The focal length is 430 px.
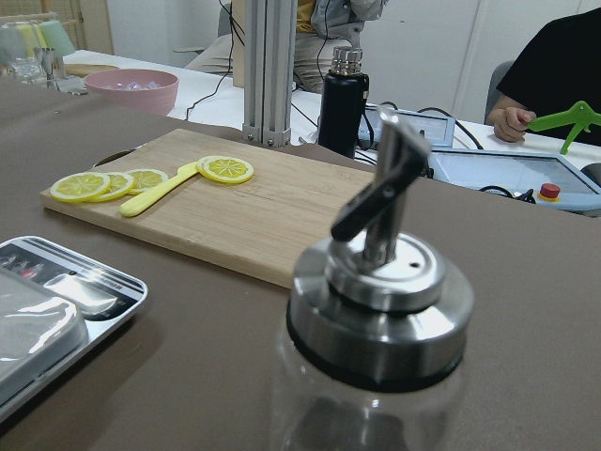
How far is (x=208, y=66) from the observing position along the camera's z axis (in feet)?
5.14

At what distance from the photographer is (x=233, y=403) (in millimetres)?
272

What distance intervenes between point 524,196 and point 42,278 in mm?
592

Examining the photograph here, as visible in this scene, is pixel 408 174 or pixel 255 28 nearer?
pixel 408 174

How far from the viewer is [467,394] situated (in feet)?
0.96

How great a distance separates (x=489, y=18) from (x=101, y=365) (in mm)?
2351

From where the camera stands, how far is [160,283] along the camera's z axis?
366 millimetres

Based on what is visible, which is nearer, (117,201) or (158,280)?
(158,280)

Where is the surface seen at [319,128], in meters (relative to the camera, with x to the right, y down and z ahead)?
(0.032, -0.170, 0.771)

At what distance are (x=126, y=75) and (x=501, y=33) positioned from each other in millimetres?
1851

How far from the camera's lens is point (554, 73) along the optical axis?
3.992 ft

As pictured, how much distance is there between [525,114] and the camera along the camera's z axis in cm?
102.7

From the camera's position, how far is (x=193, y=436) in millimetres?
252

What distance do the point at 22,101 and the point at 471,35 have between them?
207.0 cm

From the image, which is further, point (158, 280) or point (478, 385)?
point (158, 280)

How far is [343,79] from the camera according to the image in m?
0.71

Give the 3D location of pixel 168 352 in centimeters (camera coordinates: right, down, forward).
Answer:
(-9.3, 9.0, 30.3)

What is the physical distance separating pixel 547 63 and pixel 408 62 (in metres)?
1.17

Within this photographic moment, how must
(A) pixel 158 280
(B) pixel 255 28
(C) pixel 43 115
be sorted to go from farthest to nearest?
(C) pixel 43 115 > (B) pixel 255 28 > (A) pixel 158 280

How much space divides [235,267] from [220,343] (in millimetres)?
84

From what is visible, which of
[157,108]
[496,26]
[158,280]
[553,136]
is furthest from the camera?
[496,26]

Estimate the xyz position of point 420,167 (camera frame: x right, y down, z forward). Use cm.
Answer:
(2.8, -1.3, 10.1)

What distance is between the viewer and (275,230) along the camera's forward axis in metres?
0.42
